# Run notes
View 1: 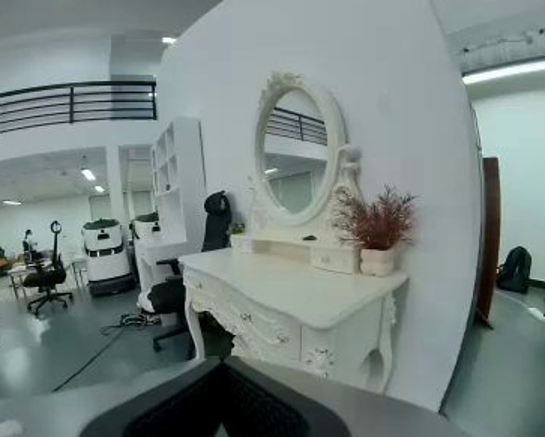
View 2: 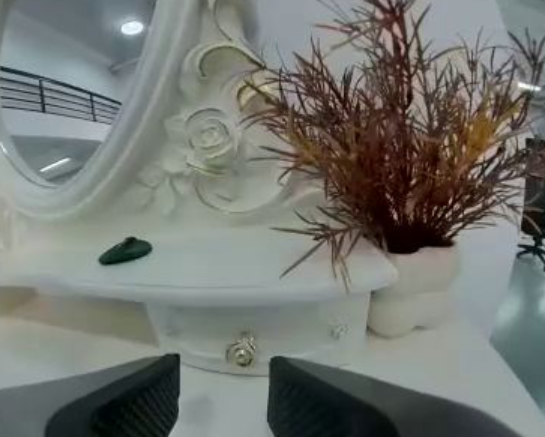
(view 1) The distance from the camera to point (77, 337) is 137 centimeters.
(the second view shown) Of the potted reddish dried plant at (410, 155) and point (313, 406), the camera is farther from the potted reddish dried plant at (410, 155).
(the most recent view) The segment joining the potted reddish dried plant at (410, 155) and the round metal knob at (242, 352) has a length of 17 centimeters.
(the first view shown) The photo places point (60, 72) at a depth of 275 centimeters.
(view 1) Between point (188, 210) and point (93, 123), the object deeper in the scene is point (93, 123).
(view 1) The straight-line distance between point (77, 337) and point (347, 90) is 257 centimeters.
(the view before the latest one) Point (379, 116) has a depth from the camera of 71 centimeters.
